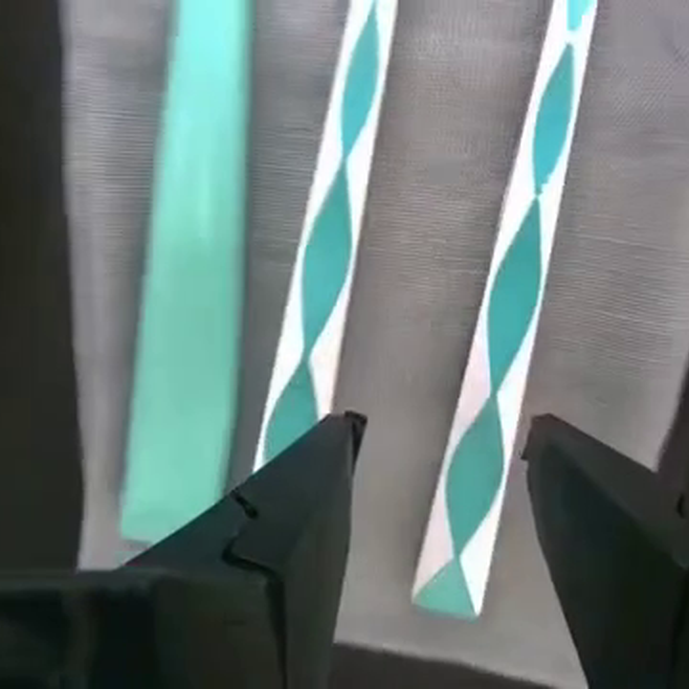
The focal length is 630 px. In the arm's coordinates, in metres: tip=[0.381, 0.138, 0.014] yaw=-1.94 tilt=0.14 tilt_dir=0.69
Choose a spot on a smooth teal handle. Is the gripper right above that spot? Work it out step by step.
Smooth teal handle: pixel (182, 402)
Going straight down, the gripper lands at: (453, 431)
Offset right in the image ≈ -0.049 m
Offset up in the image ≈ 0.006 m
Image right, in the arm's axes = (cos(yaw), sin(yaw)) = (cos(-1.94), sin(-1.94)) = (-0.361, -0.933)
Image up, in the arm's axes = (-sin(yaw), cos(yaw)) = (0.933, -0.361)
Move = offset right × image right + offset up × image up = -0.049 × (-0.361, -0.933) + 0.006 × (0.933, -0.361) = (0.023, 0.044) m
New position = tip + move = (0.381, 0.138) + (0.023, 0.044) = (0.404, 0.182) m
Distance to move = √(0.023² + 0.044²) = 0.050 m
Lined up (within 0.02 m)? 0.050 ≥ 0.02, so no
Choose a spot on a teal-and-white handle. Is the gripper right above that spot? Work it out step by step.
Teal-and-white handle: pixel (464, 519)
Going straight down, the gripper lands at: (453, 431)
Offset right in the image ≈ 0.003 m
Offset up in the image ≈ -0.018 m
Image right, in the arm's axes = (cos(yaw), sin(yaw)) = (cos(-1.94), sin(-1.94)) = (-0.361, -0.933)
Image up, in the arm's axes = (-sin(yaw), cos(yaw)) = (0.933, -0.361)
Move = offset right × image right + offset up × image up = 0.003 × (-0.361, -0.933) + (-0.018) × (0.933, -0.361) = (-0.018, 0.004) m
New position = tip + move = (0.381, 0.138) + (-0.018, 0.004) = (0.363, 0.142) m
Distance to move = √((-0.018)² + 0.004²) = 0.018 m
Lined up (within 0.02 m)? 0.018 < 0.02, so yes
